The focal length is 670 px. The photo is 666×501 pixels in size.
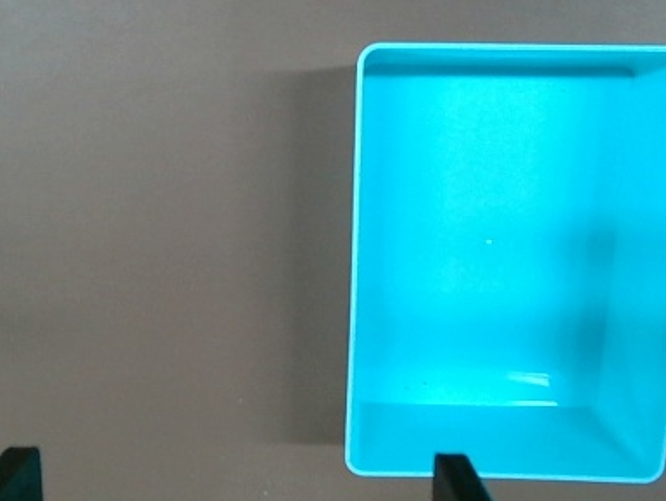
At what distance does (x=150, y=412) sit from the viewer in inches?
24.18

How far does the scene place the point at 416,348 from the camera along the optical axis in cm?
60.3

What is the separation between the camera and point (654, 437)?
1.730ft

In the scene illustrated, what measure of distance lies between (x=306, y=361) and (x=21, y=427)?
0.913ft

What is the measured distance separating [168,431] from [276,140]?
0.288 meters

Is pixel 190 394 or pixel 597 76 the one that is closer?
pixel 597 76

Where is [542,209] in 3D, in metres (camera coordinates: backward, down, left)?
(-0.575, -0.035, -0.176)

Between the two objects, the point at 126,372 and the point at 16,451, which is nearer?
the point at 16,451

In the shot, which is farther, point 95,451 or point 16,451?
point 95,451

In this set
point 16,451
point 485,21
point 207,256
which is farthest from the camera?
point 207,256

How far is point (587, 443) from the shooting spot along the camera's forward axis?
1.842 ft

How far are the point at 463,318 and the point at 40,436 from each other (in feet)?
1.337

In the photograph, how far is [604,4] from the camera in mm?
536

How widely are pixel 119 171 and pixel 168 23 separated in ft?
0.430

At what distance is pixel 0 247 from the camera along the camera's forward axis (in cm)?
57.4

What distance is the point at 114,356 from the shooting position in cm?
60.1

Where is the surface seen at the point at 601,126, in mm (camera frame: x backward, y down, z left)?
(-559, -102, -220)

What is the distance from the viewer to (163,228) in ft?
1.878

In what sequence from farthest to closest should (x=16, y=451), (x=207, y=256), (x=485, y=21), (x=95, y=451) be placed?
1. (x=95, y=451)
2. (x=207, y=256)
3. (x=485, y=21)
4. (x=16, y=451)

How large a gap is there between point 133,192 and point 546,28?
366 mm

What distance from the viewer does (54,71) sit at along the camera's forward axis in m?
0.537

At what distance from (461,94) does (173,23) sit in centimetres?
24.3

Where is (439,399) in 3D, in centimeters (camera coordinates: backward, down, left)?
(-61.6, 13.4, -9.5)
